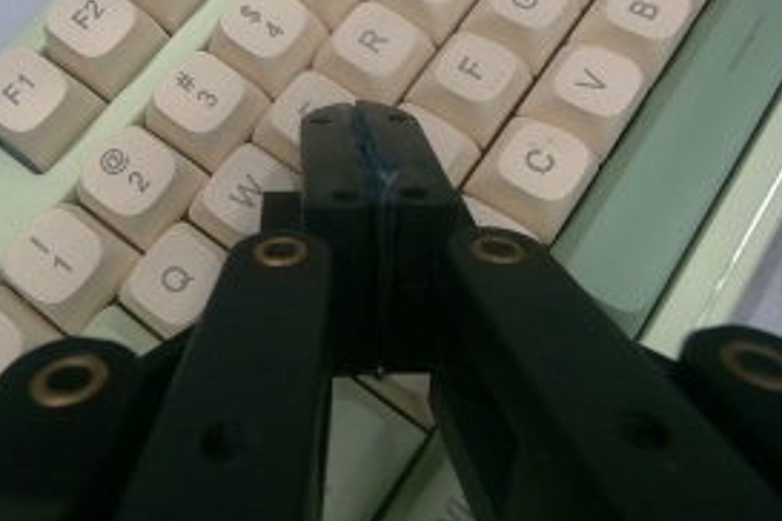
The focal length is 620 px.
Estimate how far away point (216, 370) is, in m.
0.059
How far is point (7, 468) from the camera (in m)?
0.052
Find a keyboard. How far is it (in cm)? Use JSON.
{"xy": [588, 4], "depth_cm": 12.3}
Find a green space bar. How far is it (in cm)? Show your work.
Pixel: (623, 244)
Edges: (686, 46), (770, 99)
Apparent size = sqrt((770 - 686)**2 + (99 - 46)**2) = 99 px
Actual size ~ 1.7 cm
Depth = focal length * actual size / apparent size = 620 * 1.7 / 99 = 10.6 cm
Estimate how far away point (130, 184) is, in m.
0.107
